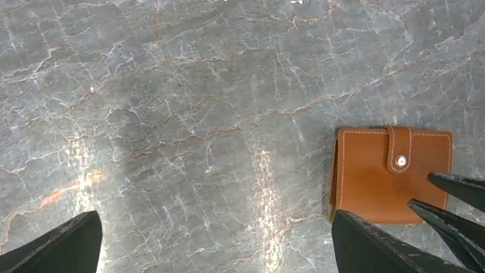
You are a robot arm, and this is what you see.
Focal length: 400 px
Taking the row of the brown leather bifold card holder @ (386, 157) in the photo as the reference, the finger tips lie below it.
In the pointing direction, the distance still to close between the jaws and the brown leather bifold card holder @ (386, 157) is 13.5cm.
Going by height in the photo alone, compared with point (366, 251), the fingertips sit higher.
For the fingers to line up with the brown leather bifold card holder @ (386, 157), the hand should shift 13.7cm to the right.
